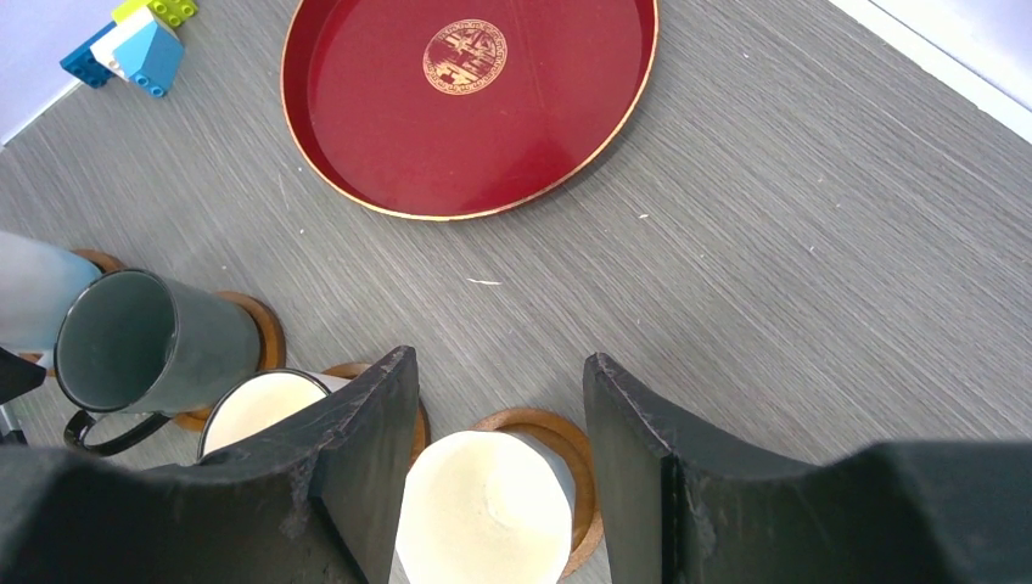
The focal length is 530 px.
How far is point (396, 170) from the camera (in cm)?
41.6
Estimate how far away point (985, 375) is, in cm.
31.3
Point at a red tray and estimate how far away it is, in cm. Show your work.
Position in the image: (460, 97)
Edges: (285, 110), (632, 110)
Apparent size = 632 − 285 = 347 px
Physical size ≈ 27.7 cm
Depth = focal length × physical size ÷ apparent size = 530 × 27.7 ÷ 347 = 42.3 cm
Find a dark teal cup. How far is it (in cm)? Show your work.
Position in the image: (177, 331)
Edges: (106, 275), (176, 413)
Apparent size = √((176 − 106)² + (413 − 275)²) = 155 px
Physical size ≈ 9.9 cm
Depth = focal length × physical size ÷ apparent size = 530 × 9.9 ÷ 155 = 33.9 cm
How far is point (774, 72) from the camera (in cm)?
38.0
